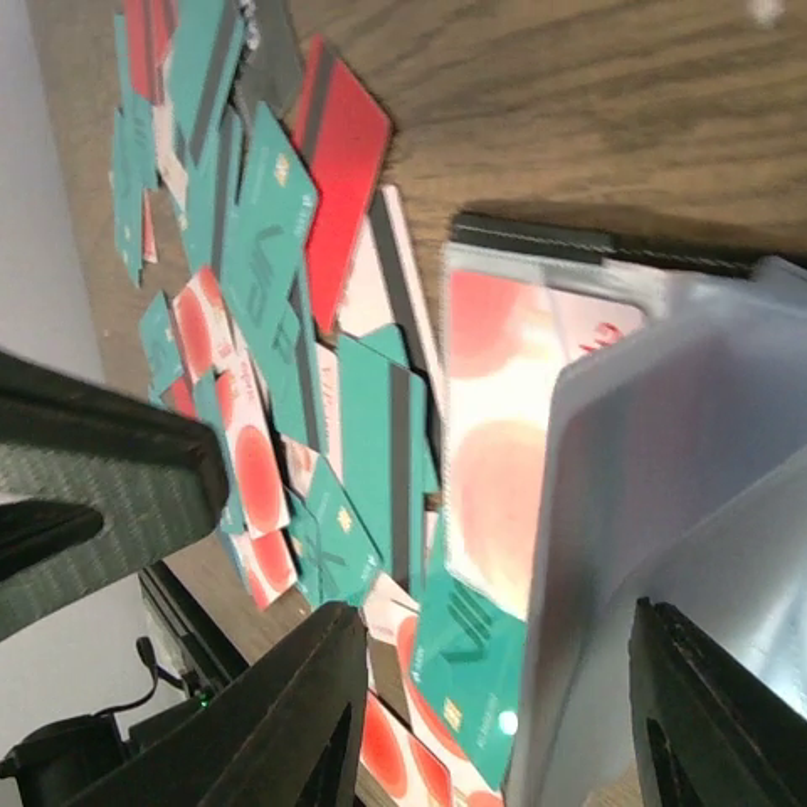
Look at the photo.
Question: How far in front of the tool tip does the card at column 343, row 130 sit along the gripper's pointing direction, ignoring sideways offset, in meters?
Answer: 0.150 m

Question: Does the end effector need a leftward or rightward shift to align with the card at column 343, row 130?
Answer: Left

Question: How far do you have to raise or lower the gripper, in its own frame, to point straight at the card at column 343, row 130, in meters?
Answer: 0.062 m up

